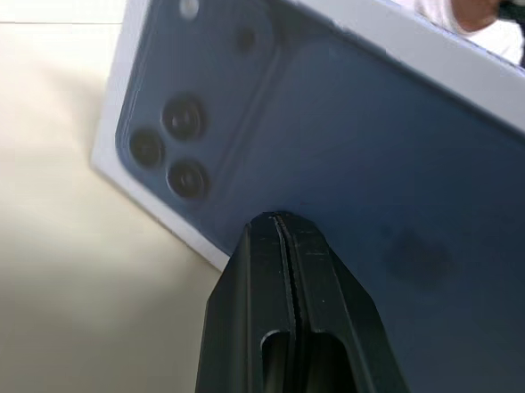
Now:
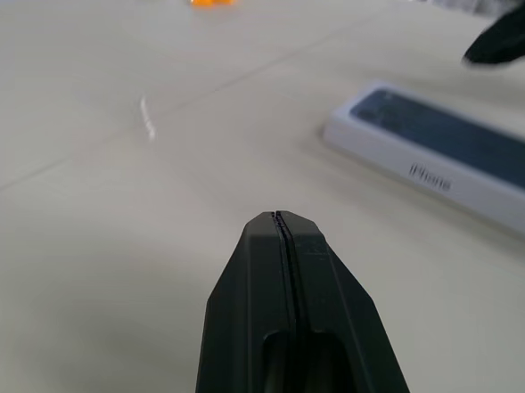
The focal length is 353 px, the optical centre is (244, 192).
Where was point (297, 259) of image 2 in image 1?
on the gripper
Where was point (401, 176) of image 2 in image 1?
hidden
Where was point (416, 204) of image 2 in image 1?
hidden
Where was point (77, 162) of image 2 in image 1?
out of view
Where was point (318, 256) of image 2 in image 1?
on the gripper
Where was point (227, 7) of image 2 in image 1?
out of view
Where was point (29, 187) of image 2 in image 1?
out of view
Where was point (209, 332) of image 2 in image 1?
on the gripper
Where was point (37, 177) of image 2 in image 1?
out of view
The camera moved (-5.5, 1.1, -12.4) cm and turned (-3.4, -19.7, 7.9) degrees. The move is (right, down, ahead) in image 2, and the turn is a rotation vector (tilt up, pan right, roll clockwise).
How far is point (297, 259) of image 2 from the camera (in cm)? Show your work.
Match in image 1: it moves with the camera, so can't triangulate
Depth ≈ 6.8 cm
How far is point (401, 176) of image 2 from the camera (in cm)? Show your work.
Match in image 1: hidden, so can't triangulate
Depth ≈ 25.8 cm
